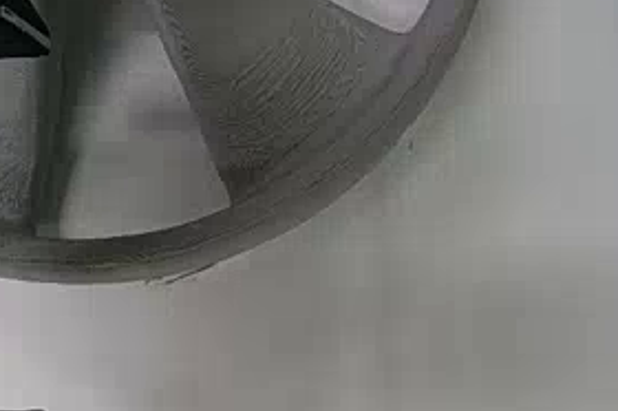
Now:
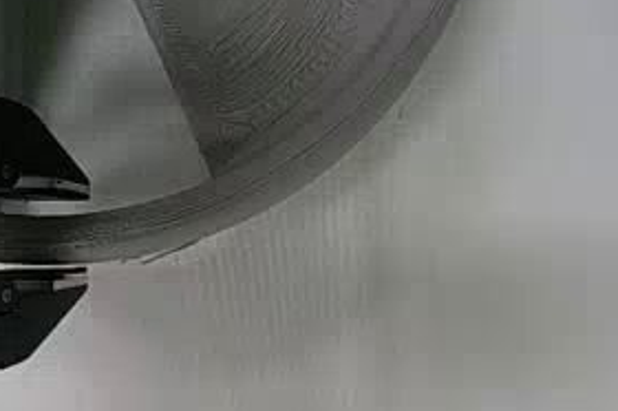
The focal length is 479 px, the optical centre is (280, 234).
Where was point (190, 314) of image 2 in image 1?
[210, 332]
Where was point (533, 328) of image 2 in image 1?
[540, 349]
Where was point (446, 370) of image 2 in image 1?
[456, 389]
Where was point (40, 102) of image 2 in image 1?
[75, 129]
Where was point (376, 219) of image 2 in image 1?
[387, 243]
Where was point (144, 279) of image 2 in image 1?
[167, 298]
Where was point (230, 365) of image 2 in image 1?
[247, 381]
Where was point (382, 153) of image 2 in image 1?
[394, 180]
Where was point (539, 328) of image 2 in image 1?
[547, 349]
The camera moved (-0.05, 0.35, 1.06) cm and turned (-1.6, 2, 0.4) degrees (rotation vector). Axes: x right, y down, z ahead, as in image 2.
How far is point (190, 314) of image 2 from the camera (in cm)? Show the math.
Same point in image 1: (210, 332)
Lens distortion: small
Without the rotation = (210, 332) rotated by (1.6, -2, -0.4) degrees = (194, 319)
Disparity in y = 319 - 314 = 5 px, too small to triangulate
Depth ~ 19.3 cm
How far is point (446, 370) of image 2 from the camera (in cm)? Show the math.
Same point in image 1: (456, 389)
Lens distortion: small
Without the rotation = (456, 389) rotated by (1.6, -2, -0.4) degrees = (437, 371)
Disparity in x = 437 - 446 = -9 px, too small to triangulate
Depth ~ 19.7 cm
